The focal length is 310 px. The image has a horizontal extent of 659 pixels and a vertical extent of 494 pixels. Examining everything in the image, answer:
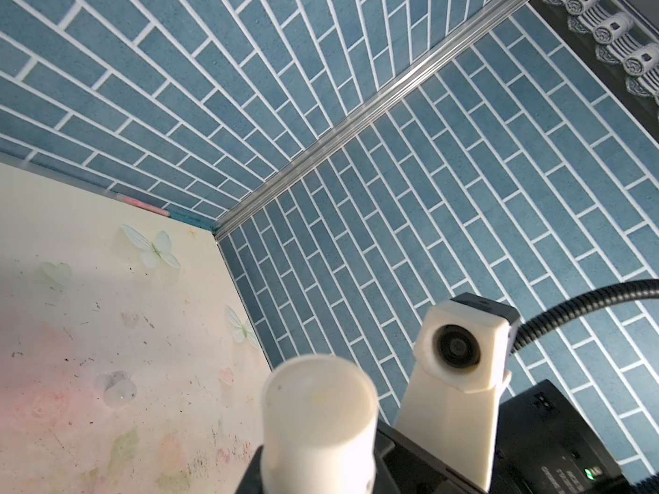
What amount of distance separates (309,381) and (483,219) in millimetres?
681

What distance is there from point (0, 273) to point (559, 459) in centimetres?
52.1

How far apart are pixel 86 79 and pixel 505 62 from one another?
2.445 ft

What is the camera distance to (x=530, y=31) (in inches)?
27.22

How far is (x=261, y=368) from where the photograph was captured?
65.2 cm

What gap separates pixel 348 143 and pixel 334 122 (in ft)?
0.186

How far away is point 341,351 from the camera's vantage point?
70.8cm

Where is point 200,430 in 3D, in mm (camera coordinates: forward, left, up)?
(433, 190, -253)

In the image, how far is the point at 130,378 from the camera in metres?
0.383

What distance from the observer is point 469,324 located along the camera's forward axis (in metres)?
0.140

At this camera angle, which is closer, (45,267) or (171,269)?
(45,267)

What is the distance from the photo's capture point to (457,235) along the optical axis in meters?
0.671

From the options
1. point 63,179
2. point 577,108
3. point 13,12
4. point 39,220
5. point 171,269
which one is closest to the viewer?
point 13,12

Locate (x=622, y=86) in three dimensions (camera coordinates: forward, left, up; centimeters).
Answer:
(63.0, -53.0, 27.0)

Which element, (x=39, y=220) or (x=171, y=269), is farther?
(x=171, y=269)

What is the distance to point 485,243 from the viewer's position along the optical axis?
65.3cm

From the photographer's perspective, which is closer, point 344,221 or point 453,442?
point 453,442

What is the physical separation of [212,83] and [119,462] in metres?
0.499

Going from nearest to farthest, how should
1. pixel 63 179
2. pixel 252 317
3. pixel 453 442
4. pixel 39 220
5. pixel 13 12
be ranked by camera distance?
pixel 453 442 → pixel 13 12 → pixel 39 220 → pixel 63 179 → pixel 252 317

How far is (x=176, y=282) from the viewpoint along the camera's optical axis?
561 millimetres

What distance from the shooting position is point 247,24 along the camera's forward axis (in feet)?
1.522

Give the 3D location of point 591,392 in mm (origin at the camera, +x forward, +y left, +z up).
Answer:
(565, -466, -243)

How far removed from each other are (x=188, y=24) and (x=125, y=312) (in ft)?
1.225
